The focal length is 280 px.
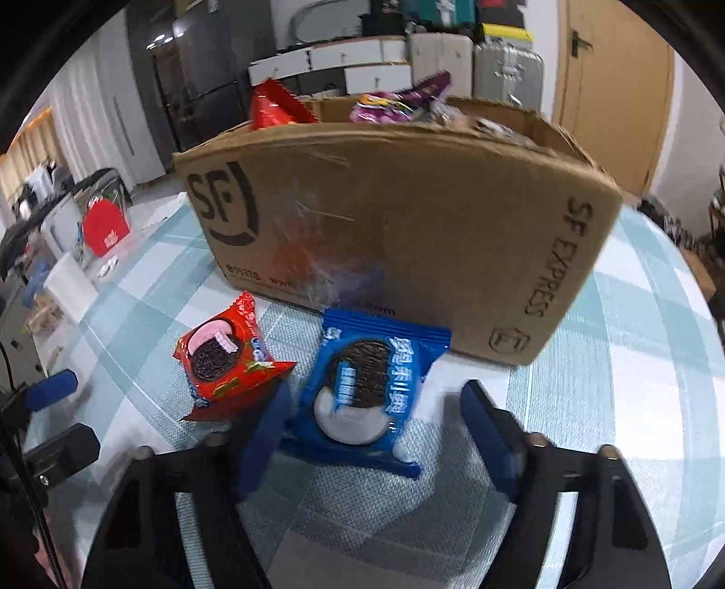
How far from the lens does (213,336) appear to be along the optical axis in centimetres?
13.4

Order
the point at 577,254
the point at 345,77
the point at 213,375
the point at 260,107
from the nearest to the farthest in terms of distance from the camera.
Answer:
the point at 577,254, the point at 260,107, the point at 213,375, the point at 345,77

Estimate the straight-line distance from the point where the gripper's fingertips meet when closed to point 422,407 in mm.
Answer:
25

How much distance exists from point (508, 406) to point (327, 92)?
74.34 inches

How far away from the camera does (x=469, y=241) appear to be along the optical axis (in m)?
0.089

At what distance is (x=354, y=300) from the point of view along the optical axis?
14.2 cm

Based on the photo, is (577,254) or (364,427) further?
(364,427)

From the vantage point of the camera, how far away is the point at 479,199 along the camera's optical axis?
0.244 feet

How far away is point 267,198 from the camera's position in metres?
0.107

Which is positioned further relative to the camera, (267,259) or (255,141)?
(267,259)

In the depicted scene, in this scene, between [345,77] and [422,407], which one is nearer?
[422,407]

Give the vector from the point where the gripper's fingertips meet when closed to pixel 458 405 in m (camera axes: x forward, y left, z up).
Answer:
(0.002, -0.041, -0.010)

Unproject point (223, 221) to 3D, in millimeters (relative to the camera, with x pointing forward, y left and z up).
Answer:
(132, 85, 51)

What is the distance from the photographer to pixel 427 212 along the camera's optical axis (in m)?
0.086

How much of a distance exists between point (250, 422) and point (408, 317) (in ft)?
0.285

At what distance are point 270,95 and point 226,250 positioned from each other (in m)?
0.097

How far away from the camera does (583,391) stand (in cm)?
12.2

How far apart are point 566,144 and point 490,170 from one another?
0.267ft

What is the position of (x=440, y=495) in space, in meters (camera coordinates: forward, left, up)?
(0.106, -0.030, -0.084)

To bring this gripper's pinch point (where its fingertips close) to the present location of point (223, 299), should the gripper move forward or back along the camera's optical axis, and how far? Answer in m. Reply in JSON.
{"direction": "forward", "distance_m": 0.084}

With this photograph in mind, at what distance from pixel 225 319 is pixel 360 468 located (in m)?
0.107

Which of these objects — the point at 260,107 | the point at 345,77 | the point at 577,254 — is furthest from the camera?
the point at 345,77

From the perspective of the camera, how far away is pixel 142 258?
0.280 metres

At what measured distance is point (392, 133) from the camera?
0.069 m

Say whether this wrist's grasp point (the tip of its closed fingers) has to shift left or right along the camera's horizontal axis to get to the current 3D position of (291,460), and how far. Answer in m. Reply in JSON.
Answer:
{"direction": "left", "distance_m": 0.044}

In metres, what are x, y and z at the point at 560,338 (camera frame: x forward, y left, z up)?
(0.145, -0.115, -0.015)

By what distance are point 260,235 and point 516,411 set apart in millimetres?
159
